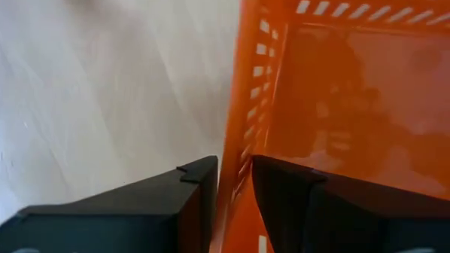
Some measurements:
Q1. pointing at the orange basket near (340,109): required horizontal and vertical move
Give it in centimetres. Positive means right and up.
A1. +5.6, +2.2

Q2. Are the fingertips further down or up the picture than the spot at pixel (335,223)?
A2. up

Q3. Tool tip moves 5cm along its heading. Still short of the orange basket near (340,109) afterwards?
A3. no

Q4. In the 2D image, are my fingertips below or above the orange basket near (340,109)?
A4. below

